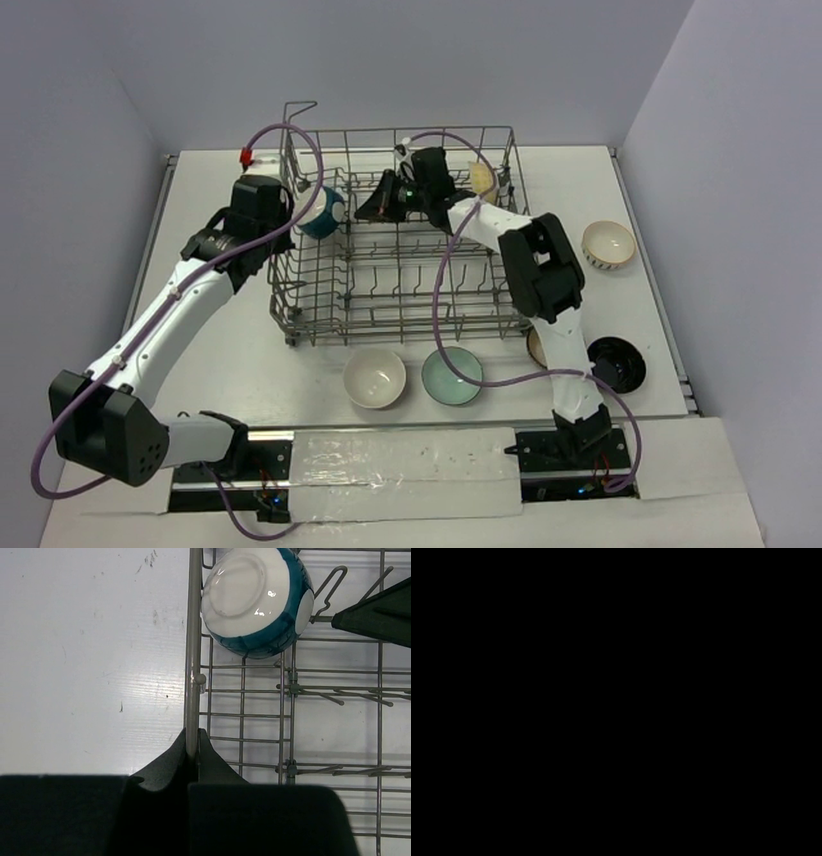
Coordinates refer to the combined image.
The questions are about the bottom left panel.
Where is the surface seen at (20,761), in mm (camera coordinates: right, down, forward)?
(-256, 81, 346)

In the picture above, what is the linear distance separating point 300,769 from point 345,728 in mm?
82

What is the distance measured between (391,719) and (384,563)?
8.25 inches

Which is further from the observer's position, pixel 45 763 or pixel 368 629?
pixel 45 763

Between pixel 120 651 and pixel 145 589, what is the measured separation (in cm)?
9.5

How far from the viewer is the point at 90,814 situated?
3.1cm

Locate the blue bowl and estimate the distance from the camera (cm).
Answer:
(257,601), 21.9 cm

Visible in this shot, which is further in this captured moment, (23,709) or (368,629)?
(23,709)

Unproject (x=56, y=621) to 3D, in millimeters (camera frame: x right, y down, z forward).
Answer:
(-210, -117, 353)

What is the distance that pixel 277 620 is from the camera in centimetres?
22.3

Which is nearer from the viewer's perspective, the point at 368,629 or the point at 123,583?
the point at 368,629

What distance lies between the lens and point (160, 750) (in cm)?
34.1

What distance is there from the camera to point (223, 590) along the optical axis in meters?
0.23

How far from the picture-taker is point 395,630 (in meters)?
0.21

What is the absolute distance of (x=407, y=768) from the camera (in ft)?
1.08

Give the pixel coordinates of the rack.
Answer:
(191, 632)

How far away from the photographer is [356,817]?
32.9 centimetres

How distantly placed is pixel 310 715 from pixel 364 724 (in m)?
0.07

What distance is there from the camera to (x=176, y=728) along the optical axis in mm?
342
